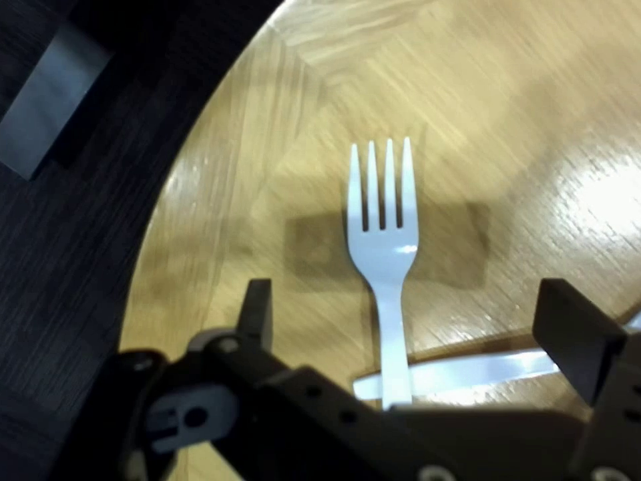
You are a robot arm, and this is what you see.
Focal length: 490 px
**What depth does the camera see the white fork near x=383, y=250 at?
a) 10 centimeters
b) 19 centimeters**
b

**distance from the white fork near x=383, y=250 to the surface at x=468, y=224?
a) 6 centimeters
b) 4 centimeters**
b

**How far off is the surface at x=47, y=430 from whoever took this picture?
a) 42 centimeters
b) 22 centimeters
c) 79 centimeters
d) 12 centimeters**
c

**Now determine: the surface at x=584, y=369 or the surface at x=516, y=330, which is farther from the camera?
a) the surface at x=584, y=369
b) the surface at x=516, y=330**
b

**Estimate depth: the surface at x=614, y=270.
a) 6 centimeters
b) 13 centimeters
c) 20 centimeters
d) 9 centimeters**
c

